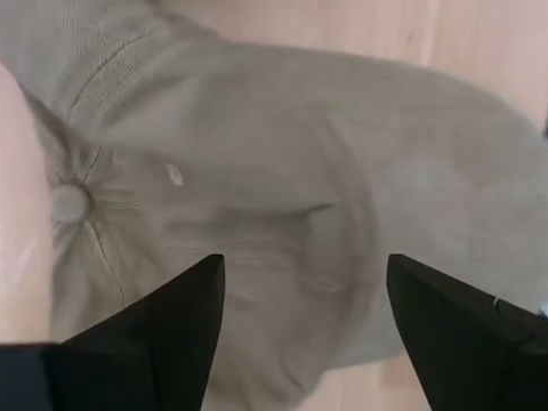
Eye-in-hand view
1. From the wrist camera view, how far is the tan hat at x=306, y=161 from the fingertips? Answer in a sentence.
The tan hat at x=306, y=161 sits 6.6 centimetres from the gripper's fingertips.
